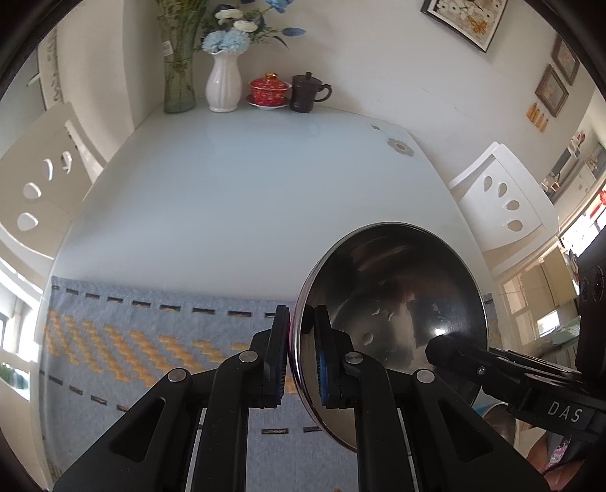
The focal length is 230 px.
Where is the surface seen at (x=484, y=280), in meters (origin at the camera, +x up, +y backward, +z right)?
(-0.053, -0.334, 0.344)

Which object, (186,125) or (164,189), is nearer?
(164,189)

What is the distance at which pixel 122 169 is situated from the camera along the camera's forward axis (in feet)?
1.060

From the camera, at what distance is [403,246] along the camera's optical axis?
0.428 feet

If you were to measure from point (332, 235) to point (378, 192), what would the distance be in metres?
0.153

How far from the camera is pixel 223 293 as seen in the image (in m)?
0.245

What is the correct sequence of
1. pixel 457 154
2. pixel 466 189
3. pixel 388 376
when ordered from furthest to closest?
pixel 457 154
pixel 466 189
pixel 388 376

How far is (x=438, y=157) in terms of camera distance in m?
0.746

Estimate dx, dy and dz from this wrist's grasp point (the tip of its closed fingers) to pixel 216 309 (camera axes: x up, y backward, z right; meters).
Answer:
(-0.026, -0.102, -0.090)

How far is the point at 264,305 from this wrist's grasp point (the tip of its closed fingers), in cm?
12.4

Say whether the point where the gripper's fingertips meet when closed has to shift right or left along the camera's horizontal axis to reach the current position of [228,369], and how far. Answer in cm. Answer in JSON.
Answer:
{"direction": "left", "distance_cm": 2.4}

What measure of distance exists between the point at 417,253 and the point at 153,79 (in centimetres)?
66.6

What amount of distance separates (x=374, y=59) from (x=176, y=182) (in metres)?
0.613

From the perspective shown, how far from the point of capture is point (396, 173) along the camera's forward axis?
456 mm

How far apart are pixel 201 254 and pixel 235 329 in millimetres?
102

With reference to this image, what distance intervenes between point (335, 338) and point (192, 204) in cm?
29.5

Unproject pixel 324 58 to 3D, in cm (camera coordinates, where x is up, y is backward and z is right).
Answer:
(52.4, -46.4, 6.4)

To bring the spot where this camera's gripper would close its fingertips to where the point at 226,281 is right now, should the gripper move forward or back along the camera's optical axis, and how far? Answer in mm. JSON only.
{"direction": "forward", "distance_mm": 123}

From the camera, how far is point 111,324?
19.0 centimetres

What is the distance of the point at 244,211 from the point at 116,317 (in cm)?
22.2

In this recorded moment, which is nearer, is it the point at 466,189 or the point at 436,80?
the point at 436,80

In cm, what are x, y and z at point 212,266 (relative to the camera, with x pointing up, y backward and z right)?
(-1.6, -26.0, -10.4)

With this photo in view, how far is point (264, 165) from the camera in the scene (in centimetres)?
38.1

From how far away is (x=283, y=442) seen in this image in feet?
0.553

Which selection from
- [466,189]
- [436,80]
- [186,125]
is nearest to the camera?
[186,125]

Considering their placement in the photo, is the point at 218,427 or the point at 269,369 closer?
the point at 218,427

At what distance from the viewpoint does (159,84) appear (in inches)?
15.77
